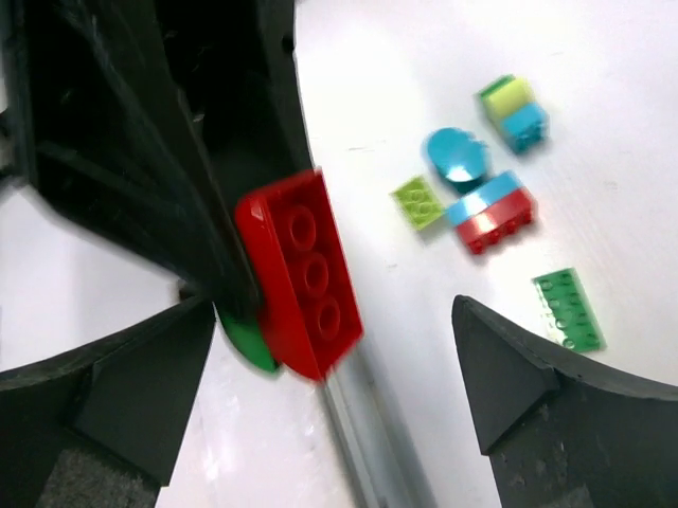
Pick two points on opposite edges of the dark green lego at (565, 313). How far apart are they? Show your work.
True size ≈ 3.2 cm
Endpoints: (547, 320), (589, 306)
Apparent size = √((589 - 547)² + (320 - 306)²) = 44 px
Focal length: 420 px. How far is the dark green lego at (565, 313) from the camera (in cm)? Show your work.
Distance = focal length × true size / apparent size = 420 × 3.2 / 44 = 30.5 cm
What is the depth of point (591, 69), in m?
0.368
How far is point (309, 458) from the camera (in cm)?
37.1
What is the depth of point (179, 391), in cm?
11.9
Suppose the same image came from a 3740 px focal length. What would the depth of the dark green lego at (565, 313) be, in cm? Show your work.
Distance = focal length × true size / apparent size = 3740 × 3.2 / 44 = 272.0 cm
